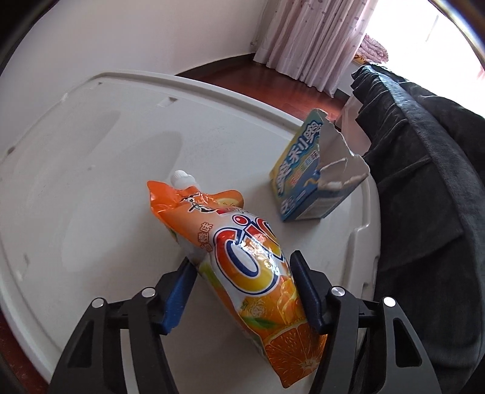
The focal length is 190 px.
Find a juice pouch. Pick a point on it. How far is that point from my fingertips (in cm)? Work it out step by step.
Where the fingertips would meet: pixel (245, 261), depth ≈ 12.9 cm
Juice pouch: pixel (241, 260), depth ≈ 8.2 cm
Ahead = object depth − fingertip depth = 8.2 − 12.9 = -4.7 cm
Right of the fingertips ≈ -0.2 cm
Down from the fingertips ≈ -1.4 cm
Straight-line distance = √(ahead² + right² + down²) = √((-4.7)² + (-0.2)² + (-1.4)²) = 4.9 cm
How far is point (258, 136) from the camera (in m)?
0.218
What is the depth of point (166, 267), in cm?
12.8
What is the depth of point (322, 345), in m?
0.069
